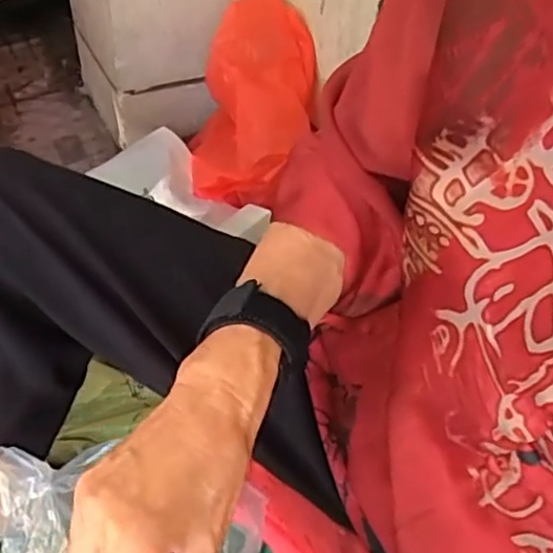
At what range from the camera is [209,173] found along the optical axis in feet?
2.726

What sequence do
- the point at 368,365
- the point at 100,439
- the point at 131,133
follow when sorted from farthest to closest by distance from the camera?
the point at 131,133
the point at 100,439
the point at 368,365

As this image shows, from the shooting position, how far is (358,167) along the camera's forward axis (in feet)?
1.181

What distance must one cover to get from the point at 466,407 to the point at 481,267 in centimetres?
6.7

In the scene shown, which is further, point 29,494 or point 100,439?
point 100,439

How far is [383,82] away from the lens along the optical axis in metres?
0.327

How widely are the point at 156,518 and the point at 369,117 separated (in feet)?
0.750

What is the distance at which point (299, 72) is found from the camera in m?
0.895

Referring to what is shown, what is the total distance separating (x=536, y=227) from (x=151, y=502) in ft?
0.612

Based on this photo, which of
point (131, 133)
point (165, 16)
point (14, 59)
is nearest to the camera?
point (165, 16)

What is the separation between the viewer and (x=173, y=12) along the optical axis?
3.098ft

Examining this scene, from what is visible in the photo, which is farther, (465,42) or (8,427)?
(8,427)

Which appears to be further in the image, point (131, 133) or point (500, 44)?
point (131, 133)

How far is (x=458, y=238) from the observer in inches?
10.96

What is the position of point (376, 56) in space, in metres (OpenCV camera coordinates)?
(0.052, -0.115, 0.337)

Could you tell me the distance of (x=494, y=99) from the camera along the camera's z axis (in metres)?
0.251

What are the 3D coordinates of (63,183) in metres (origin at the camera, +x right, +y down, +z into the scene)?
(-0.155, -0.068, 0.453)

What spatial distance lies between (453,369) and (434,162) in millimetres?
92

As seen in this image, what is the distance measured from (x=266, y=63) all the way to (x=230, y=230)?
252 mm

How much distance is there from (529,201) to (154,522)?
0.633ft

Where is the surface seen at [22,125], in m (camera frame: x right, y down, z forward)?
(-0.476, -0.283, 1.157)

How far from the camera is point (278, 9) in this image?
0.903 metres

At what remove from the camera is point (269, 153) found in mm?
804
